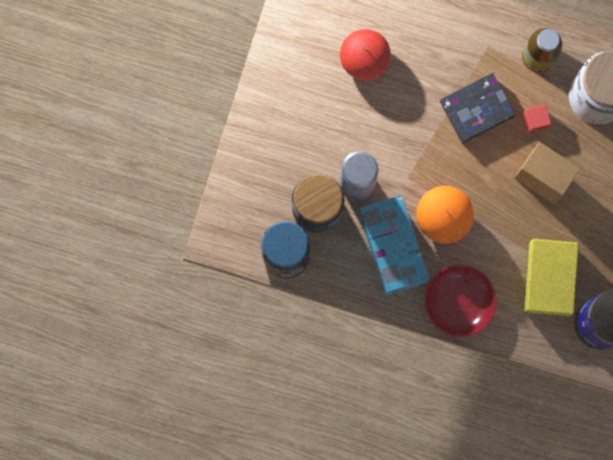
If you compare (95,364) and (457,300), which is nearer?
(457,300)

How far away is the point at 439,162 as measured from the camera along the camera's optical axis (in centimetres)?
269.3

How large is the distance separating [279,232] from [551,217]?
1.422 feet

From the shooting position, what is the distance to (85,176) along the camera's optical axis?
3541 millimetres

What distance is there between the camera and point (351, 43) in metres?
2.65

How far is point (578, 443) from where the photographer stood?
3.48 metres

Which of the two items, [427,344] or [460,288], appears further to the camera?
[427,344]

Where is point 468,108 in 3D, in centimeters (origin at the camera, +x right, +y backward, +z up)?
(24.2, -267.6, 18.0)

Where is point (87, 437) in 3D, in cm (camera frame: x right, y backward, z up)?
(-42.3, -347.9, -40.1)

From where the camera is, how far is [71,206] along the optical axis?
11.594 feet

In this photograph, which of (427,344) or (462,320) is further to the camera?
(427,344)

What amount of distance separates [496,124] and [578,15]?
0.98 meters

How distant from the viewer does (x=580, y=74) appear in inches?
102.02

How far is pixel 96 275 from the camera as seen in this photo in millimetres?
3517

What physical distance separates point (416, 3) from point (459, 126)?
206 millimetres

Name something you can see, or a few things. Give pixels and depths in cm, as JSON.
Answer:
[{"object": "block", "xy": [536, 118], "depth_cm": 267.0}]

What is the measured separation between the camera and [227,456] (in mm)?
3474

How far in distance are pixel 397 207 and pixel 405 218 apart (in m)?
0.02
